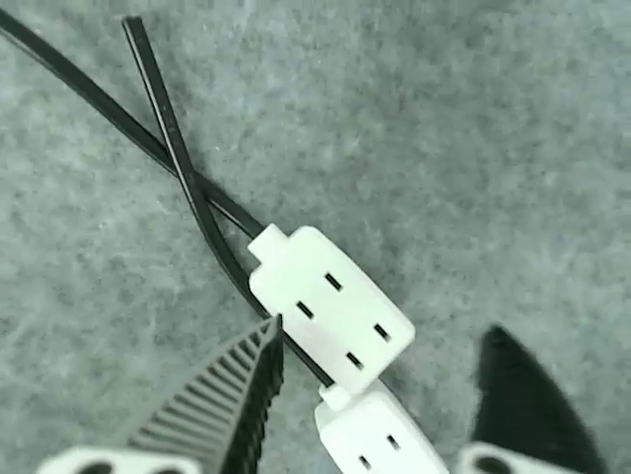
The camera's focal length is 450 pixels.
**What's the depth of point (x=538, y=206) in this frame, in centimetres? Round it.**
14 centimetres.

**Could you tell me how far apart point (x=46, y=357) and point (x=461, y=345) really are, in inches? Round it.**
roughly 5 inches

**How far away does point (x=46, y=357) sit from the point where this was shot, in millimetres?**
Estimated at 136 millimetres.

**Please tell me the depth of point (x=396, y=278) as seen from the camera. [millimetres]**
It's roughly 140 millimetres from the lens.

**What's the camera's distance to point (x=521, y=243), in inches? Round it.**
Around 6 inches.

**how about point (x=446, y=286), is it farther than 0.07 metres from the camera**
Yes.

